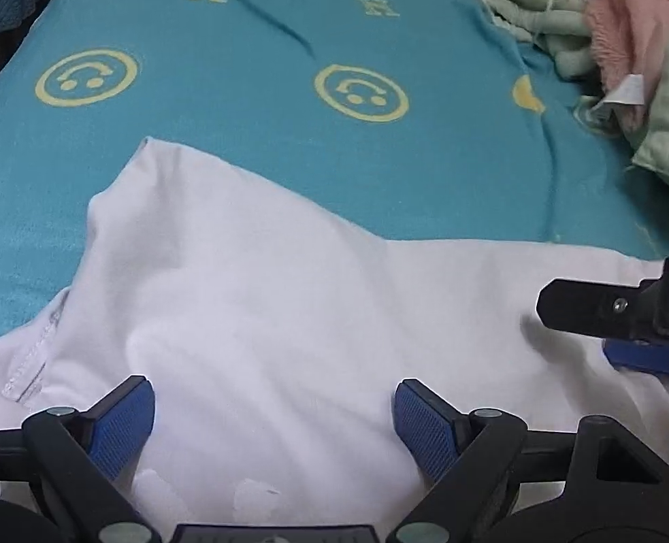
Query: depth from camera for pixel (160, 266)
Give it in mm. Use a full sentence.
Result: The distance between the camera and pixel (160, 266) comes out to 168 mm.
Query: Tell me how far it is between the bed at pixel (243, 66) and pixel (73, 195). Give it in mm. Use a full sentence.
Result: The distance separating the bed at pixel (243, 66) and pixel (73, 195) is roughly 180 mm.
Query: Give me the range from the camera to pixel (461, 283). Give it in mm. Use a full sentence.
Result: The camera sees pixel (461, 283) at a depth of 218 mm.
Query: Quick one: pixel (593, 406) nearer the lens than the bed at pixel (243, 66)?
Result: Yes
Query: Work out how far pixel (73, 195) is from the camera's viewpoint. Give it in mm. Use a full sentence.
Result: The range from the camera to pixel (73, 195) is 241 mm.
